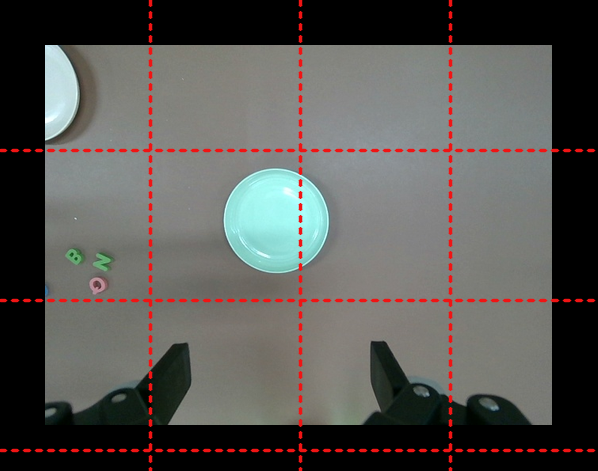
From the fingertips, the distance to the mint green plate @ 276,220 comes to 45 cm.
